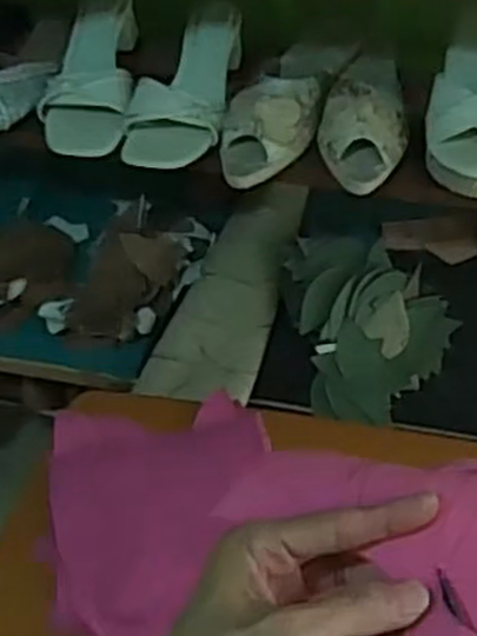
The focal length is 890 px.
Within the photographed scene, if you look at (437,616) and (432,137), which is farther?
(432,137)

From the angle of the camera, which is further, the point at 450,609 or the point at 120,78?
the point at 120,78

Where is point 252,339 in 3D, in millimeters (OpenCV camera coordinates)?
(17, 25, 1016)

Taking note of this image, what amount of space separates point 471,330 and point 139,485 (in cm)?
50.6

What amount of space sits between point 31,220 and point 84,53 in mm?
292

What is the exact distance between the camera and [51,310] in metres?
1.09

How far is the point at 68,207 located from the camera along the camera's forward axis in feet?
3.90

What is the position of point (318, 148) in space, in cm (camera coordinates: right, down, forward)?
(8.0, -16.9, 88.6)

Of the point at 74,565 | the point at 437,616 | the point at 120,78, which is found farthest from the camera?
the point at 120,78

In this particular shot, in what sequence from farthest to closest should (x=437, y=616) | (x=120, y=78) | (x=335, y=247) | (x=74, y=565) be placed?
(x=335, y=247) > (x=120, y=78) > (x=74, y=565) > (x=437, y=616)

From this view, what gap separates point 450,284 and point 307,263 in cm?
22.9

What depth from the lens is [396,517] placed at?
0.39m

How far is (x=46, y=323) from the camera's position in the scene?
1.09 m

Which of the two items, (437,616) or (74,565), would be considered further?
(74,565)

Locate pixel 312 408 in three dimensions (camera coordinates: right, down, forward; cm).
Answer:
(8.3, 10.0, 99.2)

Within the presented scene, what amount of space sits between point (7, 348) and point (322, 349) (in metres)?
0.38

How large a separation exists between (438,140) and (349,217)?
323 millimetres

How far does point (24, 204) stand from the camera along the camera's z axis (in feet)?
3.88

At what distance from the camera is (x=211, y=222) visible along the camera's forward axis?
1.17 meters

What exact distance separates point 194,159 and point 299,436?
0.31 m

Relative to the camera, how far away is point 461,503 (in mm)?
397

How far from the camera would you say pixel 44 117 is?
929 mm

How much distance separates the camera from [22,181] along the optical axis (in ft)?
3.94
